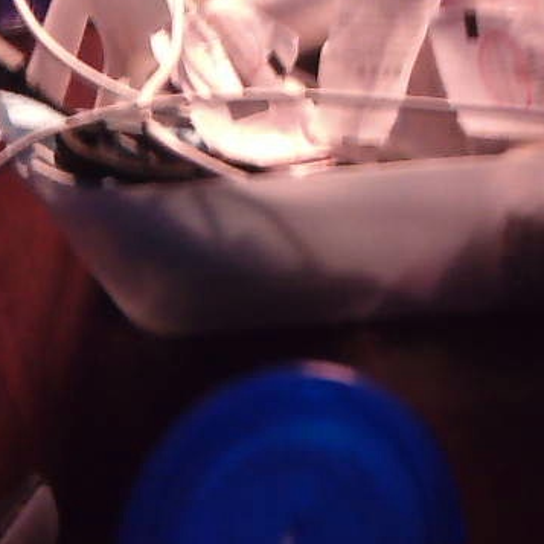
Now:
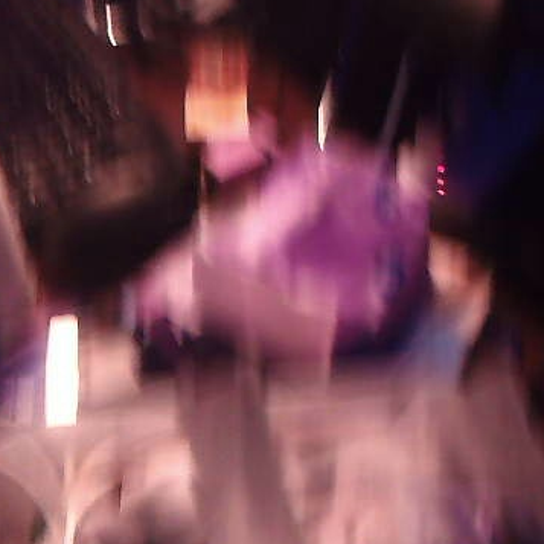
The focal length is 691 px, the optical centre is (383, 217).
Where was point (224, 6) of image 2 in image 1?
out of view
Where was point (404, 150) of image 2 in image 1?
out of view
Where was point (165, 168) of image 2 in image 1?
out of view
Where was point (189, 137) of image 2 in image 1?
out of view
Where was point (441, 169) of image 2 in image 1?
out of view
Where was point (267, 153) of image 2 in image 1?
out of view
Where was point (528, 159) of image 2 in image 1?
out of view
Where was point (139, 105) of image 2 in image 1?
out of view
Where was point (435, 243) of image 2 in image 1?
out of view
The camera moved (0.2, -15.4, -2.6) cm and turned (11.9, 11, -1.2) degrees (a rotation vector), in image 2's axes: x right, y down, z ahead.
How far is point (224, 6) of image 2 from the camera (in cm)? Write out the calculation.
In image 1: out of view, so can't triangulate
Depth by eye ≈ 69.1 cm
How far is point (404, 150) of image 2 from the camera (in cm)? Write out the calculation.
In image 1: out of view, so can't triangulate
Depth by eye ≈ 54.5 cm
